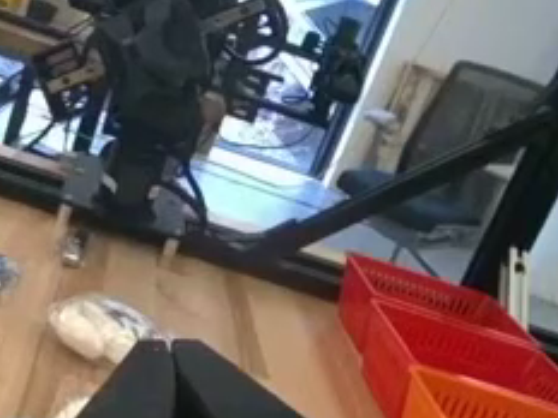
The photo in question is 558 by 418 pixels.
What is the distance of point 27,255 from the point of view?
611 mm

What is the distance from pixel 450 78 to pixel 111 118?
3.124 m

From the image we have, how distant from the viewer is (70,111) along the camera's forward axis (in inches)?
23.33

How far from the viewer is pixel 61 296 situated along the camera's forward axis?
0.567 m

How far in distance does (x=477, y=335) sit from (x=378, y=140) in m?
3.245

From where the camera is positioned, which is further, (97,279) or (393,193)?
(393,193)

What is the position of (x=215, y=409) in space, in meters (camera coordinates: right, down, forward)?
(-0.007, 0.021, 0.081)

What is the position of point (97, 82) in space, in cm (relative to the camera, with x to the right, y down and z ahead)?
(-14.1, -9.8, 59.3)

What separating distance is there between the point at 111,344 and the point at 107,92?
213mm

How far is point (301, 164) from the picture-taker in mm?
4197

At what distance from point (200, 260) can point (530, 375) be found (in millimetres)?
301

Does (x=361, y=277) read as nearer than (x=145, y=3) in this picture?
No

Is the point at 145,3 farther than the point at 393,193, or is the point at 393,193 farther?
the point at 393,193

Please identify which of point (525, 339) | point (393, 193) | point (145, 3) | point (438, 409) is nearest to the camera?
point (438, 409)

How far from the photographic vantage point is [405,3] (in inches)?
192.42

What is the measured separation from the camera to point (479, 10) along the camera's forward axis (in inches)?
191.19

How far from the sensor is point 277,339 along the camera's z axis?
651 mm

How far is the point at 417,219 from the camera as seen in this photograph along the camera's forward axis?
331.8cm

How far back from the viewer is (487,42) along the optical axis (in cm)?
488.9

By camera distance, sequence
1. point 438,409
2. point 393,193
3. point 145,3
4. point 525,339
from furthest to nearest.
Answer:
1. point 393,193
2. point 525,339
3. point 145,3
4. point 438,409

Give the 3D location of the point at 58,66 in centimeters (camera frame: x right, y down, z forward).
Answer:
(-16.9, -11.1, 58.6)

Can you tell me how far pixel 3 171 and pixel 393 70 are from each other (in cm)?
436.6

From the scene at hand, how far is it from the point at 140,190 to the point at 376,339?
0.853ft
